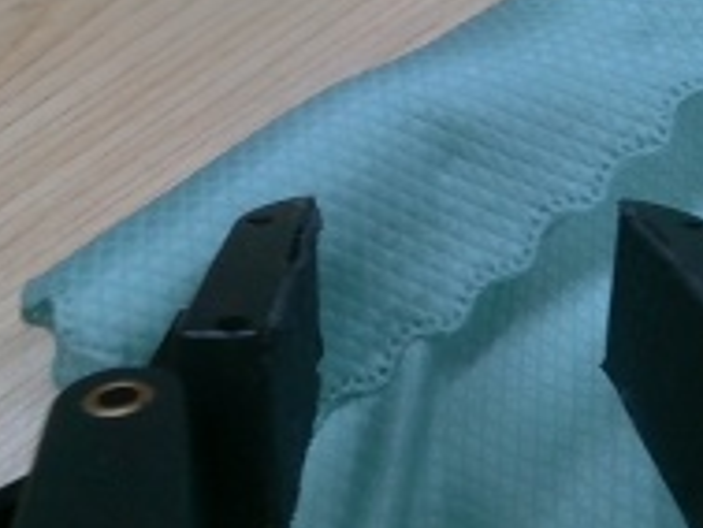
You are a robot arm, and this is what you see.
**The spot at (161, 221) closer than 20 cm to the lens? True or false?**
true

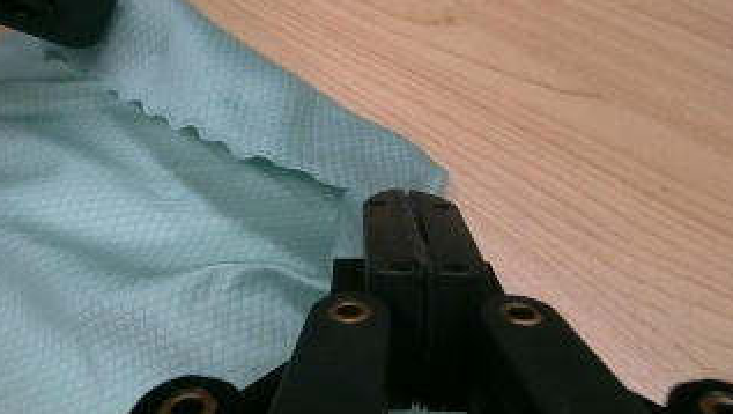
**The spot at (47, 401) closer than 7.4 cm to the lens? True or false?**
false

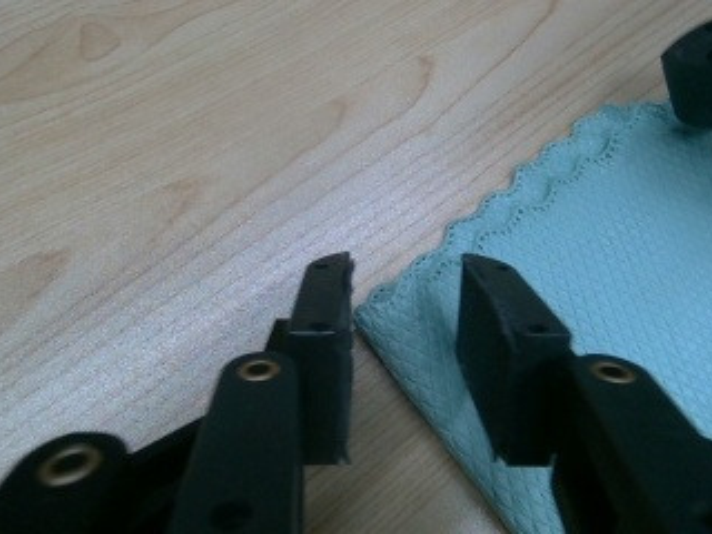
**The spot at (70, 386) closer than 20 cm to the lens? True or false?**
true

